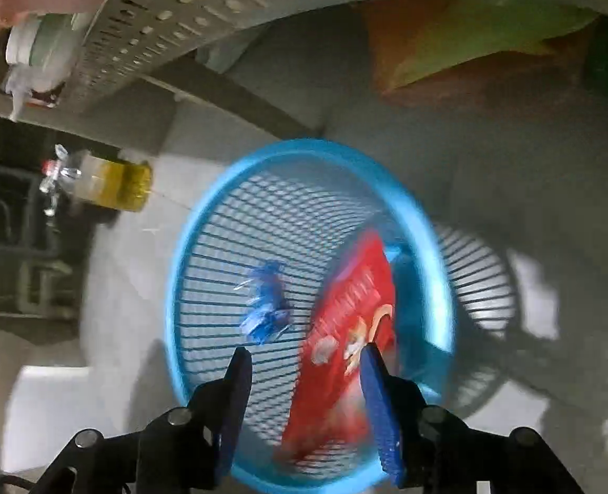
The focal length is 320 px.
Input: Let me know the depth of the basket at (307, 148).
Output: Roughly 7.7 inches from the viewpoint.
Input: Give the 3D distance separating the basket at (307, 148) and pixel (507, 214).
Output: About 9.2 inches.
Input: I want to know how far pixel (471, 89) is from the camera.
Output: It's 10.7 inches away.
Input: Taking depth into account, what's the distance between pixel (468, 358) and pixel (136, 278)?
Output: Around 34.7 inches.
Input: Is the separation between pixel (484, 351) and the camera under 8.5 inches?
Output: no
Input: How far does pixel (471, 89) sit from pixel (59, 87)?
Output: I get 34.4 inches.
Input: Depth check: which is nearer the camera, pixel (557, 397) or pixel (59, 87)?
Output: The nearer one is pixel (557, 397).
